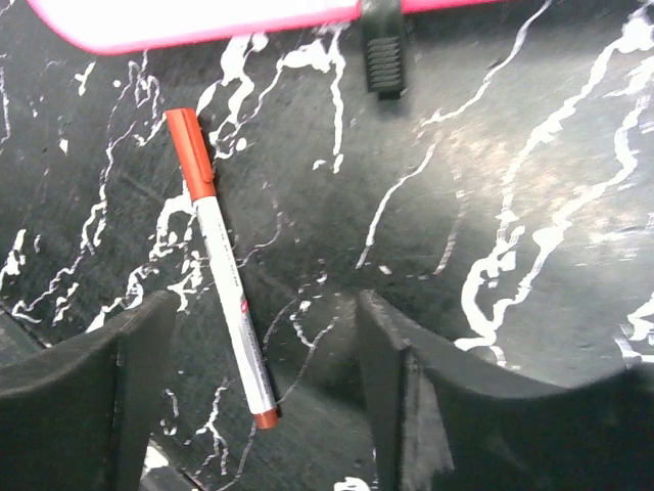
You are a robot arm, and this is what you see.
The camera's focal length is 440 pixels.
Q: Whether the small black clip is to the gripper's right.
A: Yes.
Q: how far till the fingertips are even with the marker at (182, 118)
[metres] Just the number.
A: 0.077
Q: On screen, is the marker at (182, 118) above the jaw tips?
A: Yes.
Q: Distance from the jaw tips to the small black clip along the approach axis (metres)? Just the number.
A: 0.054
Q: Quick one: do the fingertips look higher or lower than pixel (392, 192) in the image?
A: Lower.
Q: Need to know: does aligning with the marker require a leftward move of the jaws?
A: Yes.
